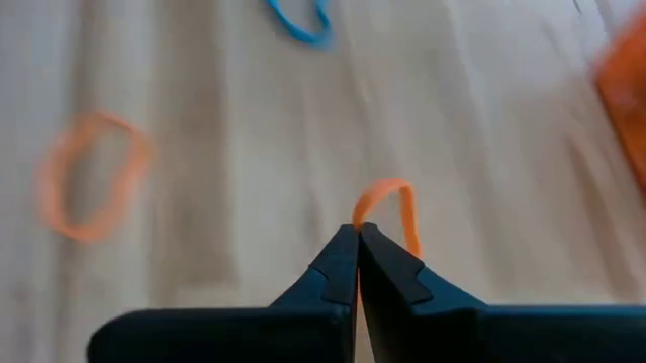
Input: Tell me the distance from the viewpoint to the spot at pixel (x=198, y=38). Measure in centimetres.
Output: 19.0 centimetres or so.
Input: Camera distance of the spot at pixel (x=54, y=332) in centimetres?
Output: Around 15.4 centimetres.
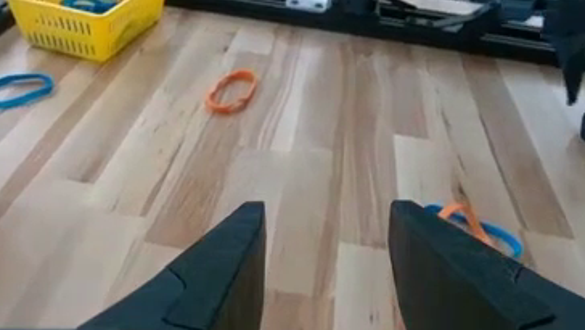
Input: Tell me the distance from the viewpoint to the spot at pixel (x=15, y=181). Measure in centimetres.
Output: 36.6 centimetres or so.
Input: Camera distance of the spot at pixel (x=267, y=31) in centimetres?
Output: Around 60.8 centimetres.
